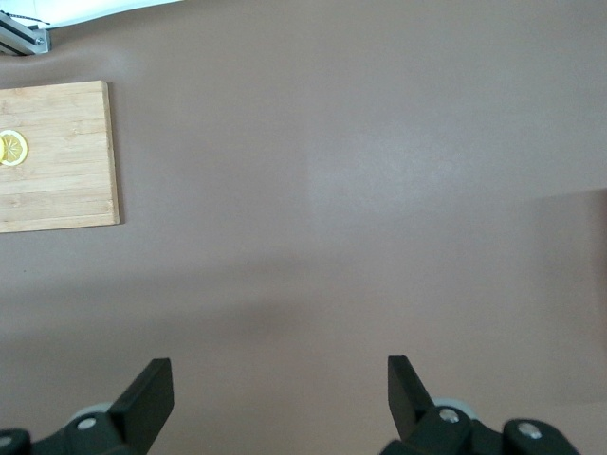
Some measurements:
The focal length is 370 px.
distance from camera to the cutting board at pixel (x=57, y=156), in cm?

60.7 cm

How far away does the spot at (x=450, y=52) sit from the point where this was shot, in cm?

57.2 cm

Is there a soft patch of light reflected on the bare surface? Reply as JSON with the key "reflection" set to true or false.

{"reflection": true}

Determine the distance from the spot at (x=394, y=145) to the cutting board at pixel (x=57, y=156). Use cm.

55.6 cm

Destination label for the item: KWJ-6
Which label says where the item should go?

KWJ-6

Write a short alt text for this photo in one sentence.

A cut piece of lemon rests on a wooden board at the left of a mostly empty surface.

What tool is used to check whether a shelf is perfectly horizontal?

A spirit level

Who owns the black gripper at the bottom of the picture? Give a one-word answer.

Unknown

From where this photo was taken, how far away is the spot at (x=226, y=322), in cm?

61.8 cm

